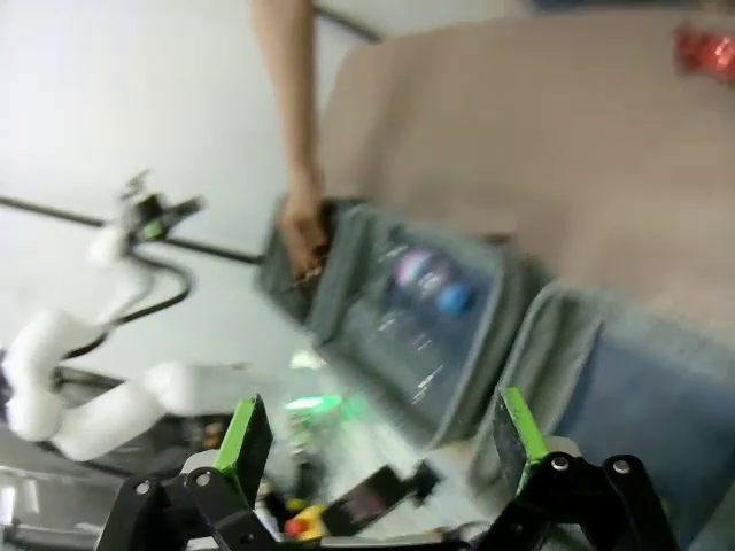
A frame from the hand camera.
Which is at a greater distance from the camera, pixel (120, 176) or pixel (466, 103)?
pixel (120, 176)
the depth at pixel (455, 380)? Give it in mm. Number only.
503
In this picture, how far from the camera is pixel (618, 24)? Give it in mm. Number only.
377
